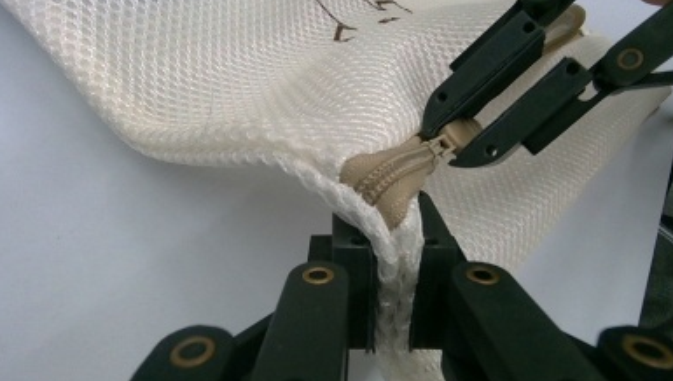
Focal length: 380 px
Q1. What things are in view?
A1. White mesh fabric, beige zipper, black gripper fingers, white surface

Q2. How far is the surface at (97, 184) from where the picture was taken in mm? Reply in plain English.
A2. Its depth is about 124 millimeters.

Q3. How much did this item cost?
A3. The photo can't show what it cost.

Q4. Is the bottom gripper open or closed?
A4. It is closed on the edge of the material.

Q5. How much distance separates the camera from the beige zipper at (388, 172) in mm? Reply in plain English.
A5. That's 86 millimeters.

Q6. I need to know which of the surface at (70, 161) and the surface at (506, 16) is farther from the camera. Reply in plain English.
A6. the surface at (70, 161)

